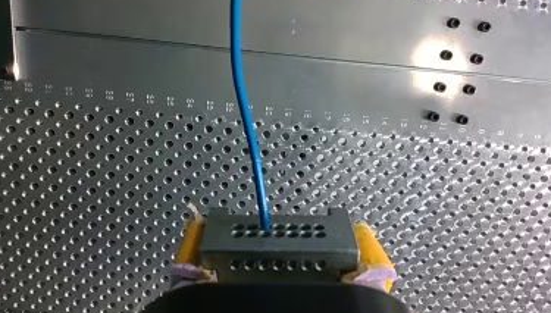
Tell me the distance between the camera and pixel column 398, row 125.
Answer:
46 centimeters
What's the camera depth reading for pixel column 282, row 132?
Answer:
46 centimeters
Tell me the distance from the viewpoint to pixel column 372, row 144.
Answer:
46 centimeters
Distance of pixel column 506, row 229 from the lens?
Answer:
49 centimeters
